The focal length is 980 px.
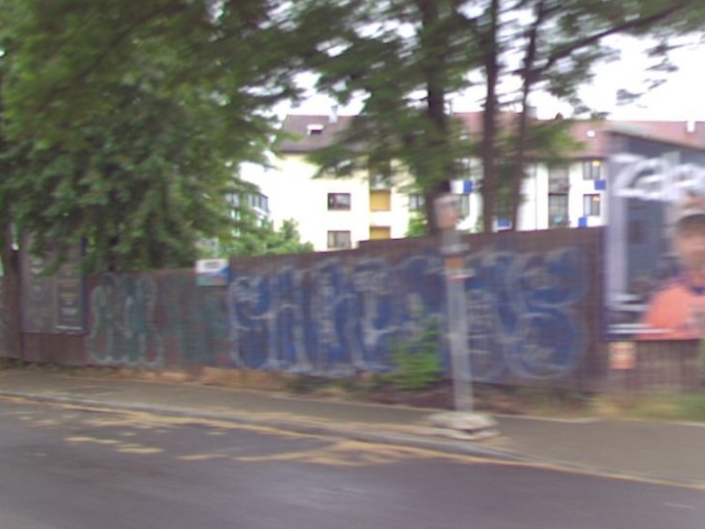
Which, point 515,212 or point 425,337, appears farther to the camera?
point 515,212

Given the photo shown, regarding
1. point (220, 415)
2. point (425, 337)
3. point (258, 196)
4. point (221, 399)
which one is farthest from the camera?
point (258, 196)

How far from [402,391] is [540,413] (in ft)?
8.08

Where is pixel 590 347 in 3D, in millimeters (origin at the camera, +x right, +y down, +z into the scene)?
(3007, 1017, 12046)

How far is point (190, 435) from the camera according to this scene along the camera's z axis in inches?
561

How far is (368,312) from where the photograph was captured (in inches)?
616

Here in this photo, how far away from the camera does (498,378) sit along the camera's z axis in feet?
43.6

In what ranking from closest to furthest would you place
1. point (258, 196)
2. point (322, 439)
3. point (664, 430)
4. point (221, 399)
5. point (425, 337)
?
point (664, 430) → point (322, 439) → point (425, 337) → point (221, 399) → point (258, 196)

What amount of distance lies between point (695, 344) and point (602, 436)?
2.76 m

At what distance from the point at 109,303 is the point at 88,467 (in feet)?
39.4

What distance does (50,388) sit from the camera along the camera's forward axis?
24.0 m

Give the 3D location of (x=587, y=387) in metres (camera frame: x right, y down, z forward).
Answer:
(2.97, 1.52, 12.10)

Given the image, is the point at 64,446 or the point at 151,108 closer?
the point at 64,446

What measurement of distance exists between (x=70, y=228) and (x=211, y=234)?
314cm

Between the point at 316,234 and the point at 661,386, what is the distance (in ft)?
209

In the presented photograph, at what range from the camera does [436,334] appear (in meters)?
14.3

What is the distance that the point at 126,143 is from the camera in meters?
22.4

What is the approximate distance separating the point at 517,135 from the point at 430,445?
511 cm

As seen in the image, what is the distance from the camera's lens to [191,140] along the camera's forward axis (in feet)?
72.9

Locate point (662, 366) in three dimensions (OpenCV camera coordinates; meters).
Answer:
(4.09, 1.31, 12.45)

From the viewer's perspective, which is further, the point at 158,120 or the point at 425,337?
the point at 158,120

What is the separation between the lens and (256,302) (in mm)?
18310

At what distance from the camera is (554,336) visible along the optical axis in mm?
12536
